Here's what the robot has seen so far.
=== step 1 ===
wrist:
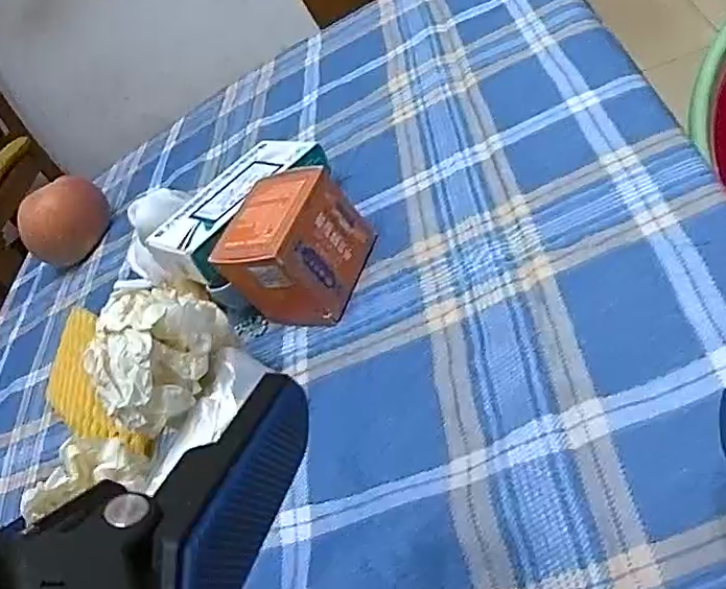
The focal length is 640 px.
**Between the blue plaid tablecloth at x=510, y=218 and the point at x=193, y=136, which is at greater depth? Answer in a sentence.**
Between the blue plaid tablecloth at x=510, y=218 and the point at x=193, y=136, the one lying at greater depth is the point at x=193, y=136.

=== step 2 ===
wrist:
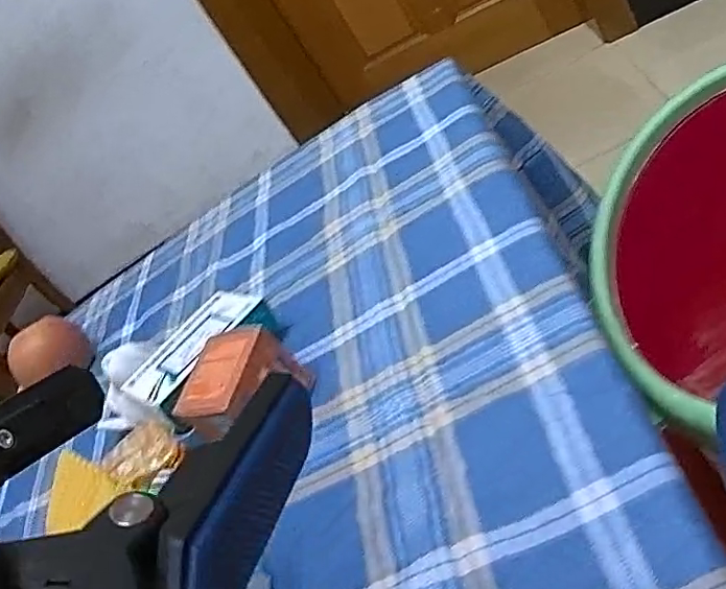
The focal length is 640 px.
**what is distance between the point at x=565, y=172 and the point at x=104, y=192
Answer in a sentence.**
In the real scene, the point at x=565, y=172 and the point at x=104, y=192 are separated by 164.6 centimetres, point to point.

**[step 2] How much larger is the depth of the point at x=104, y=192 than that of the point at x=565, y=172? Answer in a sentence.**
The additional distance from the camera to the point at x=104, y=192, beyond the point at x=565, y=172, is 129.4 centimetres.

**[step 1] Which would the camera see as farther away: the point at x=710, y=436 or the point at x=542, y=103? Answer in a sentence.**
Of the pair the point at x=710, y=436 and the point at x=542, y=103, the one farther out is the point at x=542, y=103.

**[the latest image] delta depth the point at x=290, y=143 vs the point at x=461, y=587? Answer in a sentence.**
The depth offset of the point at x=290, y=143 relative to the point at x=461, y=587 is 156.2 centimetres.

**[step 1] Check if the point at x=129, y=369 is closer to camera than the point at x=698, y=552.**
no

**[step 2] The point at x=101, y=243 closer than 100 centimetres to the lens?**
no

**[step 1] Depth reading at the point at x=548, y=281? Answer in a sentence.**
The point at x=548, y=281 appears at a camera distance of 21.6 centimetres.

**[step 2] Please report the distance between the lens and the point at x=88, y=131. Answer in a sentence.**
From where the picture was taken, the point at x=88, y=131 is about 173.8 centimetres away.

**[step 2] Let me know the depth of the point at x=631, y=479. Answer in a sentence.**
The point at x=631, y=479 has a depth from the camera of 19.2 centimetres.

